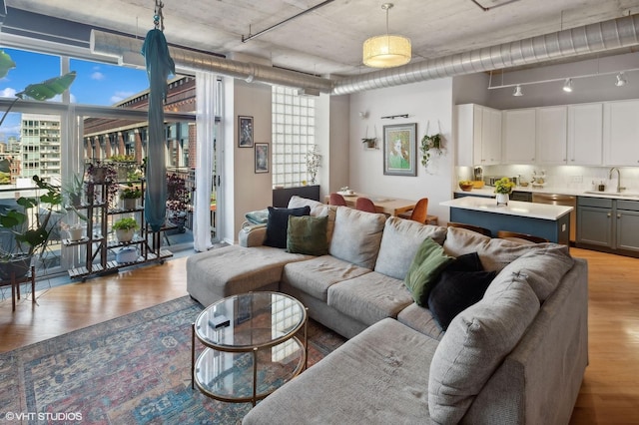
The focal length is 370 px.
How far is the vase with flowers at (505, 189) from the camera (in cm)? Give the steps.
Edges: (504, 176), (504, 205)
True size: about 35.1 cm
Apparent size = 205 - 176 = 29 px
Depth = focal length * true size / apparent size = 370 * 35.1 / 29 = 447.8 cm
